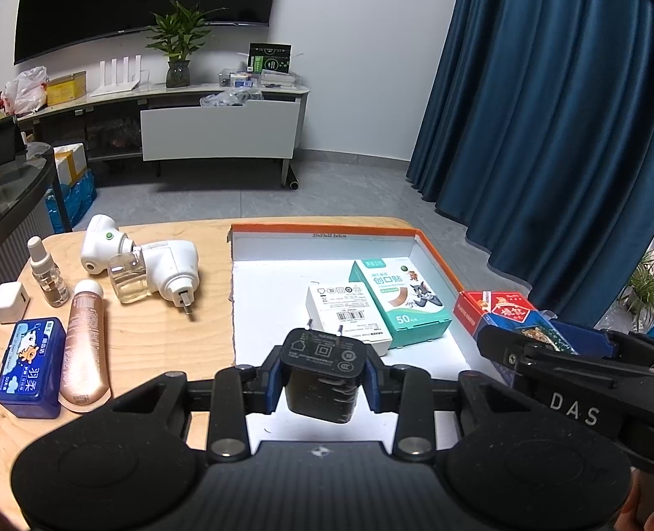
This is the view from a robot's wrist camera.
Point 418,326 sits 27.7 cm from the camera.
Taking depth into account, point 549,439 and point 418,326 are 22.9 cm apart.
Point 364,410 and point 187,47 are 139.0 cm apart.
